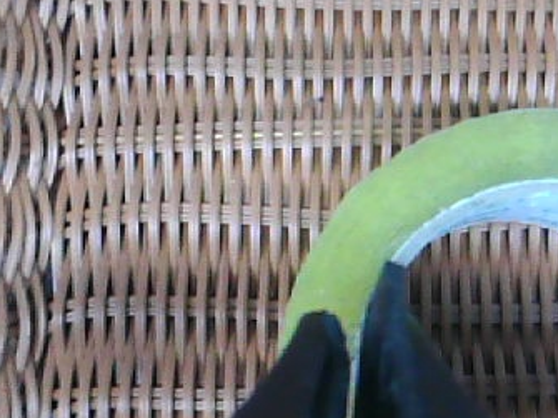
point <482, 39> depth from viewpoint: 21.3 centimetres
point <185, 267> depth from viewpoint: 21.5 centimetres
point <295, 205> depth from viewpoint: 21.5 centimetres
point <407, 218> depth from viewpoint: 14.0 centimetres
point <282, 90> depth from viewpoint: 21.9 centimetres
